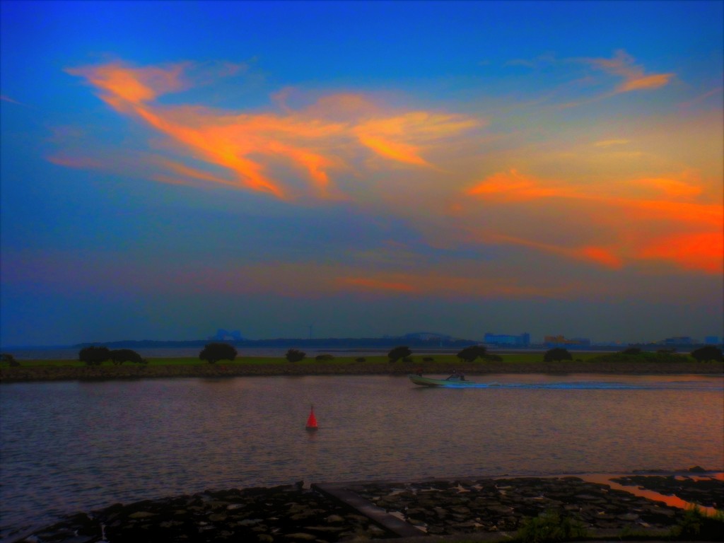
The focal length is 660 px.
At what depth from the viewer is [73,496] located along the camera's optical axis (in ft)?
61.5

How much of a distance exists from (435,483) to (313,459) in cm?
745

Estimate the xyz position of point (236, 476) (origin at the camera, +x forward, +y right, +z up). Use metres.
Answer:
(21.36, -4.04, -6.60)

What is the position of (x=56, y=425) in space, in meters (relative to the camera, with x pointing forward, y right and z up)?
(36.69, -16.89, -8.53)

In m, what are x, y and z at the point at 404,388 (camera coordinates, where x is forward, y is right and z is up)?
(69.88, 4.50, -12.31)

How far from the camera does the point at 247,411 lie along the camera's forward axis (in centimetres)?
4375

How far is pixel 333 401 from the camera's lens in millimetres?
52125

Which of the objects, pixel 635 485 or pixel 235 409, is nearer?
pixel 635 485

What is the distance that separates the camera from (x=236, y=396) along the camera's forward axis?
2247 inches

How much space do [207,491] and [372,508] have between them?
206 inches

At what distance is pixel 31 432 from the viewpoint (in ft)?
111

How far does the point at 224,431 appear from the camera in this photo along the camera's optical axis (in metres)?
33.1

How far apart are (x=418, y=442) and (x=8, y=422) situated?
25.0 metres

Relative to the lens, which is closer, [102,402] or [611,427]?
[611,427]

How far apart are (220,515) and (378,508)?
365 cm

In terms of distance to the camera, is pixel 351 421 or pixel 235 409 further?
pixel 235 409

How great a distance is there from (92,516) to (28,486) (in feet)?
19.2

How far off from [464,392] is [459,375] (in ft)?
28.2

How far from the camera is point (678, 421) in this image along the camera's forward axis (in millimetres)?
38594

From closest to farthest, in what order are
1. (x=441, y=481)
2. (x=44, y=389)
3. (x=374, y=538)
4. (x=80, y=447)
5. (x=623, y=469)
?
1. (x=374, y=538)
2. (x=441, y=481)
3. (x=623, y=469)
4. (x=80, y=447)
5. (x=44, y=389)

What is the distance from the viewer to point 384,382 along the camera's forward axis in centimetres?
7938

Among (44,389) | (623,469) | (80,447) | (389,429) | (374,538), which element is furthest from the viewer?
(44,389)

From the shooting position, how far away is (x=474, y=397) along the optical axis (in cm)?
5719
